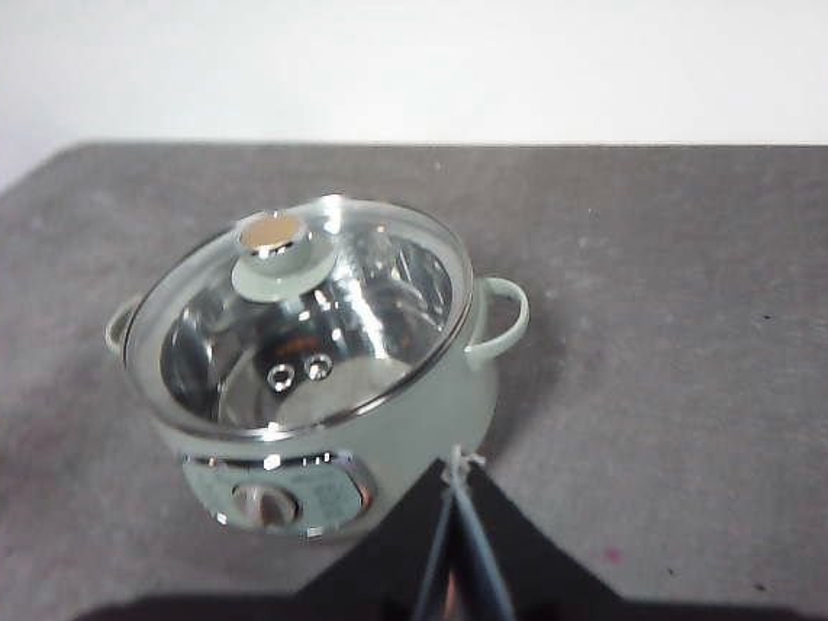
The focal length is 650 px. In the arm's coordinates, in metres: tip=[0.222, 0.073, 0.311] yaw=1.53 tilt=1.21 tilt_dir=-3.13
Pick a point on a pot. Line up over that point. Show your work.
Pot: at (341, 421)
Going straight down, the gripper lands: below the image
Gap right in the image ≈ -0.089 m
Gap up in the image ≈ 0.163 m
Image right, in the arm's axes = (cos(yaw), sin(yaw)) = (cos(1.53), sin(1.53)) = (0.041, 0.999)
Image up, in the arm's axes = (-sin(yaw), cos(yaw)) = (-0.999, 0.041)
Move = gap right * image right + gap up * image up = -0.089 * (0.041, 0.999) + 0.163 * (-0.999, 0.041) = (-0.166, -0.082) m
Target = tip + move = (0.222, 0.073) + (-0.166, -0.082) = (0.056, -0.009) m
Length of the move = sqrt((-0.166)^2 + (-0.082)^2) = 0.185 m
Lined up before moving (within 0.02 m)? 0.185 >= 0.02, so no
